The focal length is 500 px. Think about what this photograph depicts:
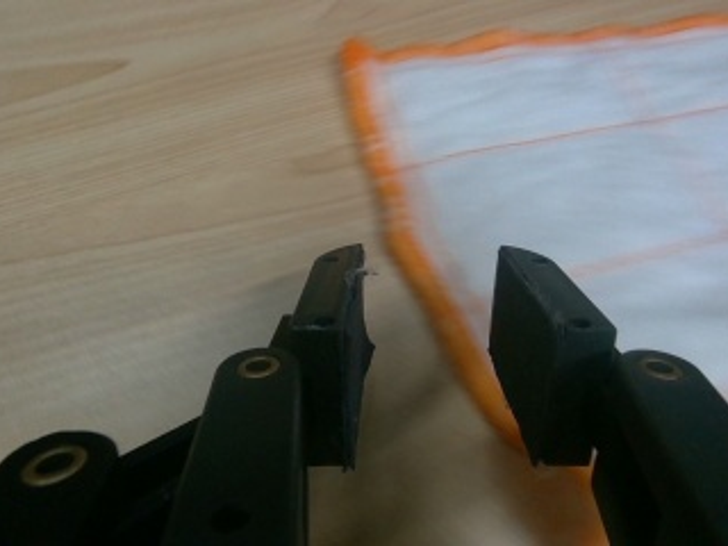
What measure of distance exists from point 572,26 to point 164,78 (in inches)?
5.57

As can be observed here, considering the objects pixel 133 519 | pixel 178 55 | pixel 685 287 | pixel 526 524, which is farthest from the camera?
pixel 178 55

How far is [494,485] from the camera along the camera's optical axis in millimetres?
107

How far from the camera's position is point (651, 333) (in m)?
0.125

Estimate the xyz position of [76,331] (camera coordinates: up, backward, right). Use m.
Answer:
(-0.013, -0.116, -0.066)

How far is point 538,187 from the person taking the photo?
14.3 centimetres

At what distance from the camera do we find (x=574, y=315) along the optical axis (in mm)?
75

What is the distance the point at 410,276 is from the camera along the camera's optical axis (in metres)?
0.128

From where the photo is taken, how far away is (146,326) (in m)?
0.118

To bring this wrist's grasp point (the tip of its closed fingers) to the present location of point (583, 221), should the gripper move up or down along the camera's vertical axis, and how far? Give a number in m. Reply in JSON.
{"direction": "up", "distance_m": 0.022}

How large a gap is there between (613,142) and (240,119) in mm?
116

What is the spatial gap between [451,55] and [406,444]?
12.6 cm

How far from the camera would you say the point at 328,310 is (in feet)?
0.259

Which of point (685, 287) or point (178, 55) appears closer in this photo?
point (685, 287)

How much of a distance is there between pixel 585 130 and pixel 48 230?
0.156 metres

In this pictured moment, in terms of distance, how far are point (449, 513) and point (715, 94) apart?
0.546ft

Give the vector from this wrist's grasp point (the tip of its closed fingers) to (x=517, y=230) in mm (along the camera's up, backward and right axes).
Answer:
(19, -23, 28)

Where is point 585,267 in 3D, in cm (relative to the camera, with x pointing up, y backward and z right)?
(0.2, -13.2, 6.1)

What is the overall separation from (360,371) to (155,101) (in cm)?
10.4

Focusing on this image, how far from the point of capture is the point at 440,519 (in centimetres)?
10.4

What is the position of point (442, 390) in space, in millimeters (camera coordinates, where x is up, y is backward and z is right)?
(-28, -116, 19)

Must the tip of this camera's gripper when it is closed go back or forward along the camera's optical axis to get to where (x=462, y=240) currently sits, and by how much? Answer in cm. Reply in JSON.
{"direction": "forward", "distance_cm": 2.1}

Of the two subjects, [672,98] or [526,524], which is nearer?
[526,524]

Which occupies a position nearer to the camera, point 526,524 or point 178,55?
point 526,524

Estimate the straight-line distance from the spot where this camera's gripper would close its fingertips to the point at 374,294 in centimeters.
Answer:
1.7

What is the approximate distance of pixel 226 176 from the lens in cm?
13.7

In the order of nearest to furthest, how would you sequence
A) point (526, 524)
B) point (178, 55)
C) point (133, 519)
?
point (133, 519), point (526, 524), point (178, 55)
